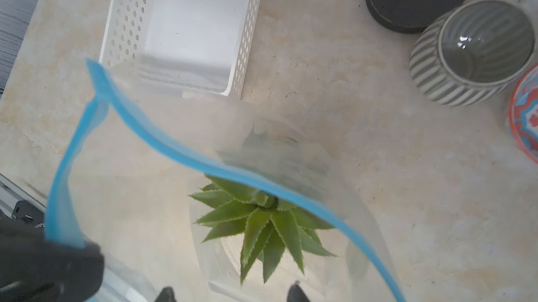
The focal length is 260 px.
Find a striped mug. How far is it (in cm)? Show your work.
Position in the image: (474, 50)
Edge pixels: (466, 3), (502, 89)
Size in the image = sqrt((502 - 466)**2 + (89 - 3)**2) = 93 px
True size ~ 8.7 cm
Distance from the camera = focal length * true size / size in the image = 260 * 8.7 / 93 = 24.3 cm
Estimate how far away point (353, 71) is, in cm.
36.0
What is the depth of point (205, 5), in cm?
42.0
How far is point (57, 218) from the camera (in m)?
0.094
